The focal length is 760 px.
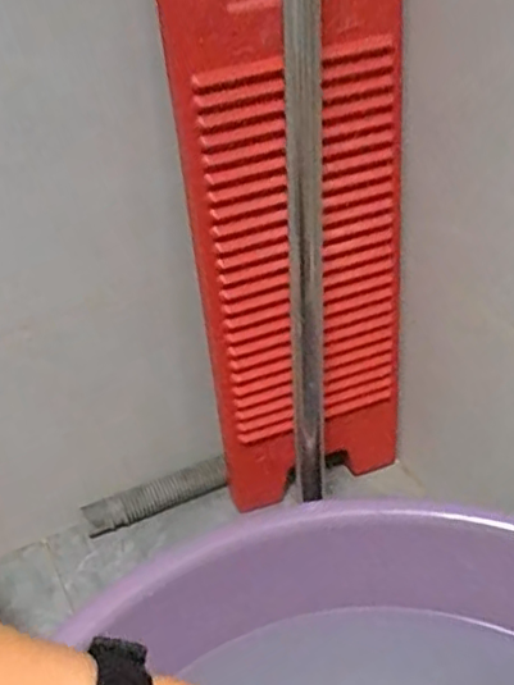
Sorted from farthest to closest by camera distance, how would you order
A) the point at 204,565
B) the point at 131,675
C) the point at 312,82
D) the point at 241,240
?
1. the point at 241,240
2. the point at 204,565
3. the point at 312,82
4. the point at 131,675

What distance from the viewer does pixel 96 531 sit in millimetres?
813

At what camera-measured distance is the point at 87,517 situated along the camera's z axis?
818mm

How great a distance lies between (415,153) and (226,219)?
18.2 centimetres

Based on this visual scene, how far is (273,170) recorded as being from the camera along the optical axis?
630mm

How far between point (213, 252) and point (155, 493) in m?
0.323

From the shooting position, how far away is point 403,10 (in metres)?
0.602

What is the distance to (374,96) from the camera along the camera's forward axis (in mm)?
632

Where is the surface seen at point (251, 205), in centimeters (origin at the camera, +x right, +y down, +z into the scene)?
(-0.5, -11.2, 62.8)

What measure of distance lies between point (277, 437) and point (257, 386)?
0.072m

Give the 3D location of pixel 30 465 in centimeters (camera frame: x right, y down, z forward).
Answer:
(-24.7, 13.4, 81.4)

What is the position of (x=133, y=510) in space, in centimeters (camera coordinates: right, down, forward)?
(-13.5, 18.5, 82.4)

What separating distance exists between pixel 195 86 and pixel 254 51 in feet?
0.180

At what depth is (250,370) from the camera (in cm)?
71.4

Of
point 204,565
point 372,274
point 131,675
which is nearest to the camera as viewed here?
point 131,675

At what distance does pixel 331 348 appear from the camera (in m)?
0.743

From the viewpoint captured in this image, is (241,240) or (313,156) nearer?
(313,156)

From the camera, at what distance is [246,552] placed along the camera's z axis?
1.874 ft

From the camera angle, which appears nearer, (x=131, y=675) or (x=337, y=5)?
(x=131, y=675)

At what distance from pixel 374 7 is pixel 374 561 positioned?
42.5cm

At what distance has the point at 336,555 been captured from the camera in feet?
1.922

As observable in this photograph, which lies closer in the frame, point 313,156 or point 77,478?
point 313,156

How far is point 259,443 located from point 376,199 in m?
0.265
